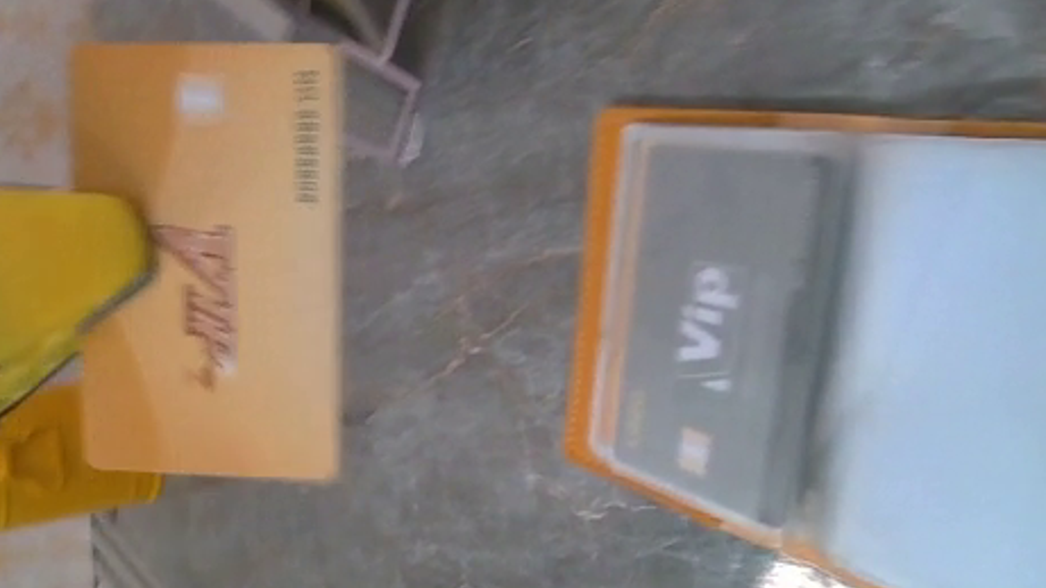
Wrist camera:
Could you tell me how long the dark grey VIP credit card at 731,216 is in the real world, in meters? approximately 0.092 meters
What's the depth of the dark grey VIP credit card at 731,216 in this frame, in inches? approximately 8.3 inches
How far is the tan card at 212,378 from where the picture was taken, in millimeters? approximately 178 millimeters
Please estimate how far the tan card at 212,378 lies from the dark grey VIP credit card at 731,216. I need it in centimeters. approximately 12.5 centimeters
